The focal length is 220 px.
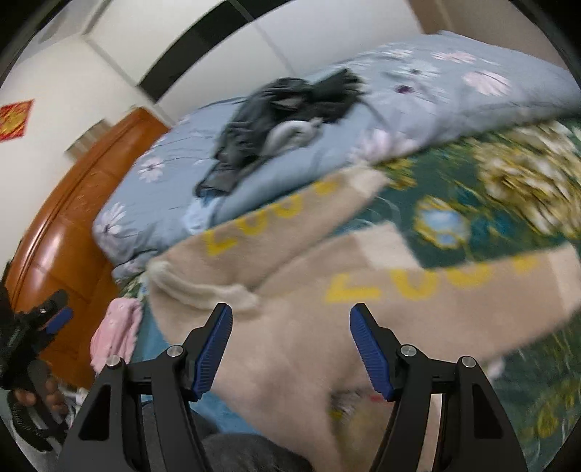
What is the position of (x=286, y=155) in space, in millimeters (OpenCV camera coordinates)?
(-6, -188, 425)

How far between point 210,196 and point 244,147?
15.5 cm

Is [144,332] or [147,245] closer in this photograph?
[144,332]

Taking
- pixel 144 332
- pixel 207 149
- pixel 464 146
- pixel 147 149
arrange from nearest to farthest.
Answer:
pixel 464 146 < pixel 144 332 < pixel 207 149 < pixel 147 149

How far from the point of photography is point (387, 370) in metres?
0.065

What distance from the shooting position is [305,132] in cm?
38.3

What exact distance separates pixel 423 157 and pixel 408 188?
0.244 ft

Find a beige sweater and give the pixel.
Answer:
(291,327)

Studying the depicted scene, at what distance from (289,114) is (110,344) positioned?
76.6 cm

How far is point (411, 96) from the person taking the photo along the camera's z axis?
1.006 feet

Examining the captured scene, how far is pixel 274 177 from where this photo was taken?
42.1cm

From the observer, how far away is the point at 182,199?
0.669 m

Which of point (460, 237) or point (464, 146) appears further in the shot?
point (464, 146)

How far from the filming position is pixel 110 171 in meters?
0.840

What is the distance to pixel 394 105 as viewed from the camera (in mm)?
315

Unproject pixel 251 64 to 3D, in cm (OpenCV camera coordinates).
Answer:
(-24.3, -116.2, 103.9)

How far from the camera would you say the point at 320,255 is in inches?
11.25

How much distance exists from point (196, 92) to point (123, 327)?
5.041ft
